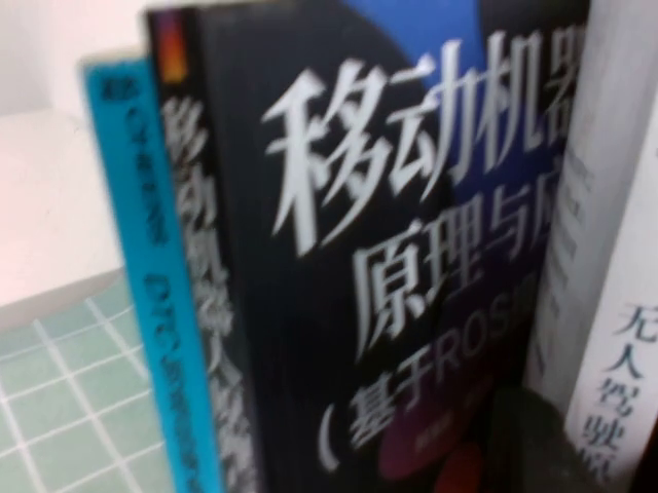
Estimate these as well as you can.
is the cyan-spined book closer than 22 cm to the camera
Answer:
Yep
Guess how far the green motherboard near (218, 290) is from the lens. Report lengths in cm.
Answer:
Can't see any green motherboard
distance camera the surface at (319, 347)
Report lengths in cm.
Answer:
10.6 cm
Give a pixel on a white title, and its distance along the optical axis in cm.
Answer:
(389, 300), 11.2 cm
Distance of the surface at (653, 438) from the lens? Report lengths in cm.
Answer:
9.8 cm
